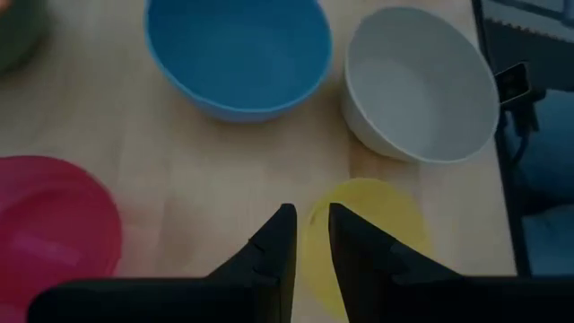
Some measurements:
Guess how far the spot at pixel [370, 173] is from the lens. Measure in m. Use a full sentence.
The spot at pixel [370, 173] is at a depth of 0.314 metres.
Is the spot at pixel [104, 26] at less than 0.16 metres from the camera? True or false?
false
So how far away from us is the spot at pixel [271, 27] in this picture? Measure in m. Use a full sentence.
The estimated depth of the spot at pixel [271, 27] from the camera is 0.299 metres.
Where along the depth axis is the spot at pixel [465, 248], counting from the camera? Measure in m. Use a full sentence.
The camera is separated from the spot at pixel [465, 248] by 0.320 metres.
